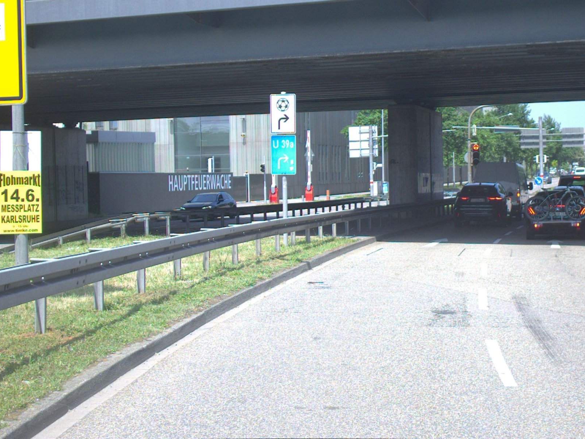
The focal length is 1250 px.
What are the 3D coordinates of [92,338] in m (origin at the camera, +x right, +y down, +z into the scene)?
(-1.89, 1.12, 11.87)

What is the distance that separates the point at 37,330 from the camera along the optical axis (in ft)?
40.4

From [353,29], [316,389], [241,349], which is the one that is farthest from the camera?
[353,29]

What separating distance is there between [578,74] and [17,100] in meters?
28.5

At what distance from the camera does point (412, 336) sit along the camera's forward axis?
44.5ft

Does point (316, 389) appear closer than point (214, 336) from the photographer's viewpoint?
Yes

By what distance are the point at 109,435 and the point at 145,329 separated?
465 cm

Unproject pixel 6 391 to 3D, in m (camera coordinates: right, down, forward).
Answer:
(-1.98, 1.18, 8.67)

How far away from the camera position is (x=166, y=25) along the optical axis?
1406 inches

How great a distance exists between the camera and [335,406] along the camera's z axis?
30.5 ft

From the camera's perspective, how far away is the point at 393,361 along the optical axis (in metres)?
11.6

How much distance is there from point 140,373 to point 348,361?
6.53 feet

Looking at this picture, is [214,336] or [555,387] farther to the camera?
[214,336]

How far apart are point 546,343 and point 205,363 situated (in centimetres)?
388

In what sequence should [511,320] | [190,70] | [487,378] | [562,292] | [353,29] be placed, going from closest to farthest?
[487,378] → [511,320] → [562,292] → [353,29] → [190,70]

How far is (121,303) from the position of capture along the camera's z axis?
599 inches

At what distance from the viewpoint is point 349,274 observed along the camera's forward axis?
73.5 feet

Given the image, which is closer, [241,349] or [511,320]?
[241,349]

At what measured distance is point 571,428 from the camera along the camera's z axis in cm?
849

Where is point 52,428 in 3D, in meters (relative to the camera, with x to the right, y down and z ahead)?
(-1.54, 1.33, 8.05)

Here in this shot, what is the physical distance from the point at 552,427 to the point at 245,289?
345 inches

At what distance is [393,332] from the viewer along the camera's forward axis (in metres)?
13.9

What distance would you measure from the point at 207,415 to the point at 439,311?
773 centimetres
